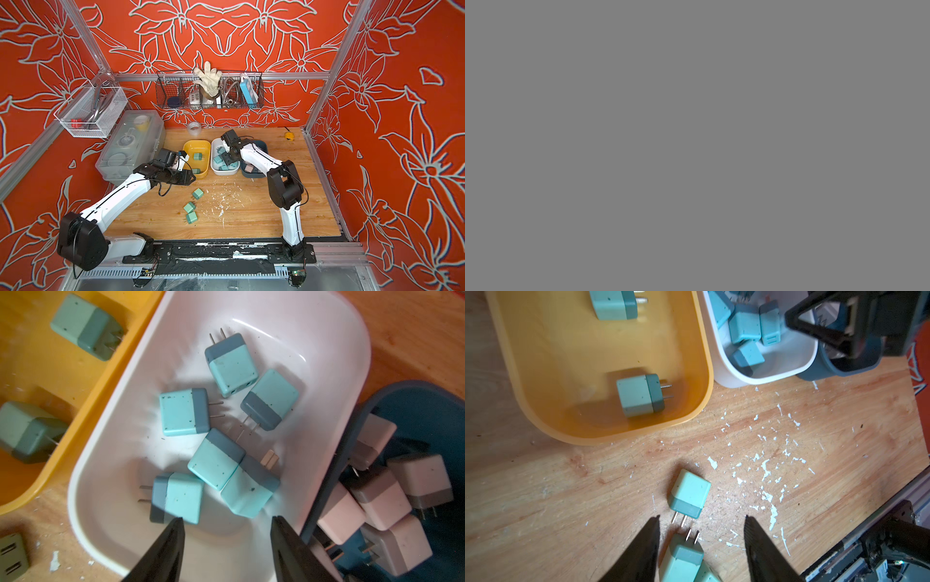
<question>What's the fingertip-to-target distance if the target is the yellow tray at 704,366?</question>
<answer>143 mm.</answer>
